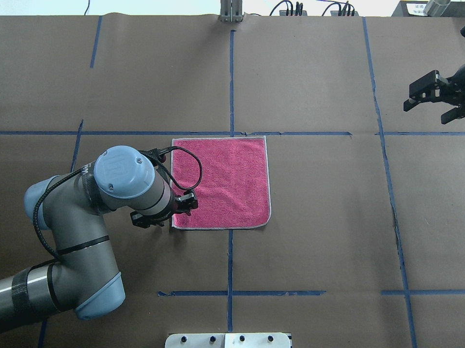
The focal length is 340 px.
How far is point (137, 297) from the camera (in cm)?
75.2
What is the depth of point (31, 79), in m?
0.946
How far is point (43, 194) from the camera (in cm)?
49.7
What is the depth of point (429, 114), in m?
0.926
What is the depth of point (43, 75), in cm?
95.3
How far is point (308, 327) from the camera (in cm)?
73.5
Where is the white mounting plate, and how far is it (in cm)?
(258, 340), 71.0 cm
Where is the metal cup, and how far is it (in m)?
(433, 8), 1.079 m
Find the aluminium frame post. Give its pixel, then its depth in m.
(231, 11), 0.992 m
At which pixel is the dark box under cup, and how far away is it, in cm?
(427, 8), 109.0 cm
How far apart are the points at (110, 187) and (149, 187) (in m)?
0.059
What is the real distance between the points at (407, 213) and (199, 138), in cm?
55.0
